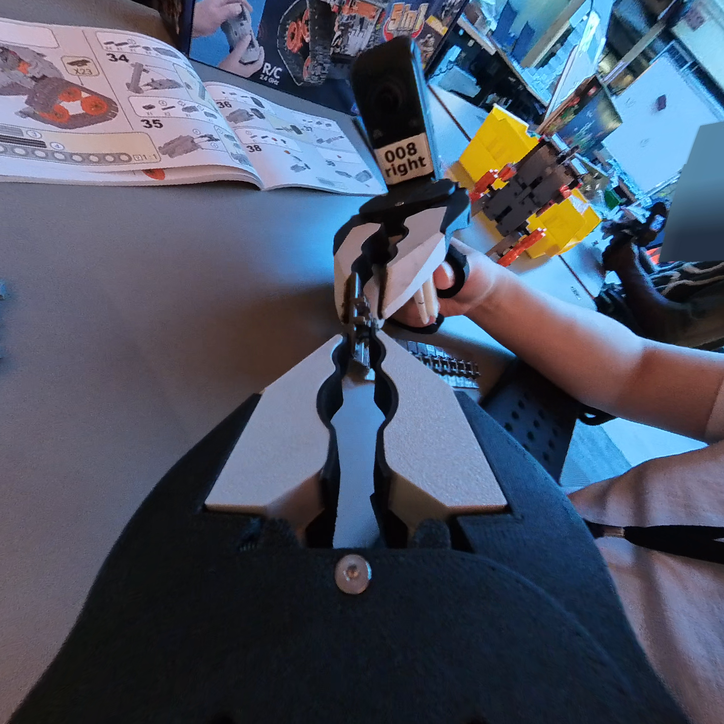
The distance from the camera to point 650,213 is 1.003 m.
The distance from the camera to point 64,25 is 0.226 m.
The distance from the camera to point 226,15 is 0.278 m.
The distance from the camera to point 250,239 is 0.235 m.
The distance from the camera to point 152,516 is 0.062 m.
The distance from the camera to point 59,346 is 0.143 m.
